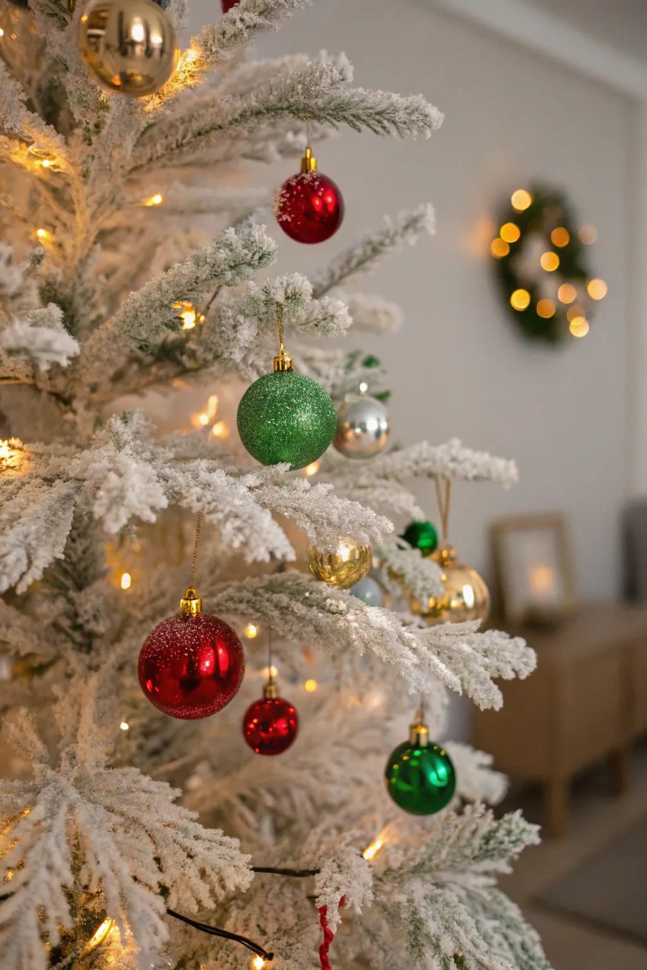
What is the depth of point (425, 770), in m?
0.91
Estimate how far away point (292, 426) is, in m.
0.67
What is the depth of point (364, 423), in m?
0.97
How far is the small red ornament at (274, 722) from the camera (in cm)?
91.8
